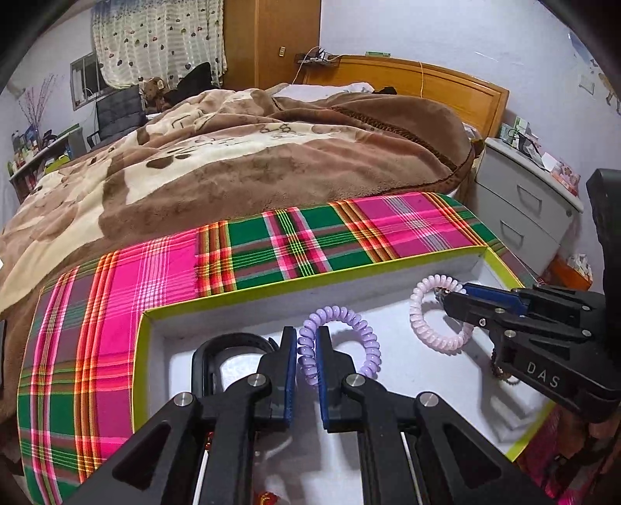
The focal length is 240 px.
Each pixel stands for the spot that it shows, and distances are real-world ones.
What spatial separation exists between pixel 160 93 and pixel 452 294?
2.38 meters

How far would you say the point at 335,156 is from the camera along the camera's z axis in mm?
518

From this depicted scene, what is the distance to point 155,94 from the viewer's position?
4.274 feet

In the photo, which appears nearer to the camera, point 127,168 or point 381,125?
point 127,168

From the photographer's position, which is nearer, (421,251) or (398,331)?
(398,331)

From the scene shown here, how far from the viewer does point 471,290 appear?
151 mm

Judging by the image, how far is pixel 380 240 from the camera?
0.732 ft

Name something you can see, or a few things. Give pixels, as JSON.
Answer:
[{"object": "wooden headboard", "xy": [438, 83]}, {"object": "window", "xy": [83, 78]}, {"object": "dark chair", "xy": [116, 110]}, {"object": "curtain", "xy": [155, 39]}, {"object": "wooden door", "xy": [283, 39]}]

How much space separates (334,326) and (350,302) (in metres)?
0.02

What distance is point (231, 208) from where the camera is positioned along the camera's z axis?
0.37 m

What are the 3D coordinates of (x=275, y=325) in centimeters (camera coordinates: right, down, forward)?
(-2.1, 3.5, 15.0)

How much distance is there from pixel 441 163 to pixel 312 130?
423mm

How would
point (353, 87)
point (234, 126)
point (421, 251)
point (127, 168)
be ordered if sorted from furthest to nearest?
point (353, 87)
point (234, 126)
point (127, 168)
point (421, 251)

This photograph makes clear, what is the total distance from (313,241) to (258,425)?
0.573ft

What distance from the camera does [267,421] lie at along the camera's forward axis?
60mm

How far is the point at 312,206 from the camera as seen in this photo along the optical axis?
0.854 feet

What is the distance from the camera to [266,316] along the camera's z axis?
146 mm

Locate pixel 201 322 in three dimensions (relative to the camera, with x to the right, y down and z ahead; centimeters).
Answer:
(-6.5, 3.1, 13.4)
